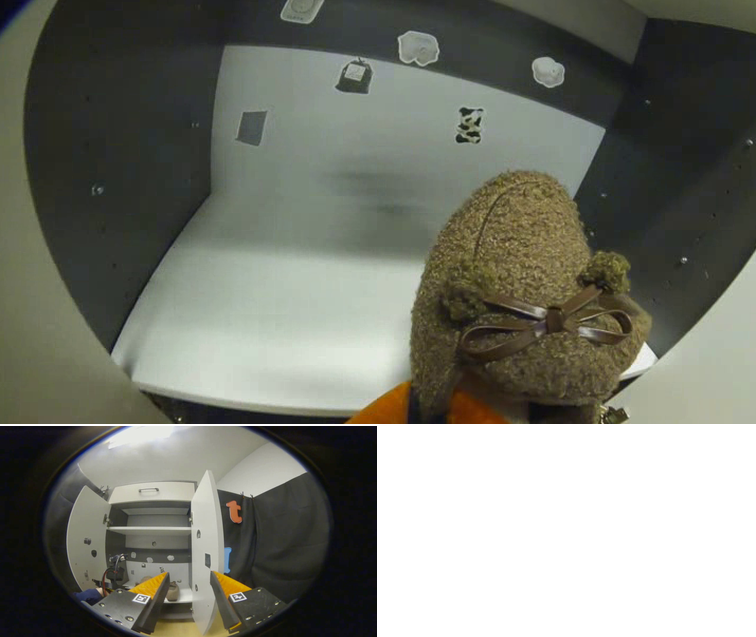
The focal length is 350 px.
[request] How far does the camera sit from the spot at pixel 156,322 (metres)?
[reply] The range from the camera to the spot at pixel 156,322 is 0.196 m.
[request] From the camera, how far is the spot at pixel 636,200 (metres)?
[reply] The spot at pixel 636,200 appears at a camera distance of 0.312 m.
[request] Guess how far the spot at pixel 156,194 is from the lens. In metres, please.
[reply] Seen from the camera, the spot at pixel 156,194 lies at a depth of 0.234 m.
